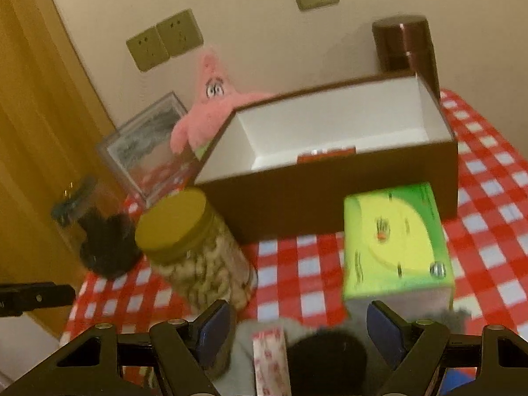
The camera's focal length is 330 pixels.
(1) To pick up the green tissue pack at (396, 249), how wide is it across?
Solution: 0.097 m
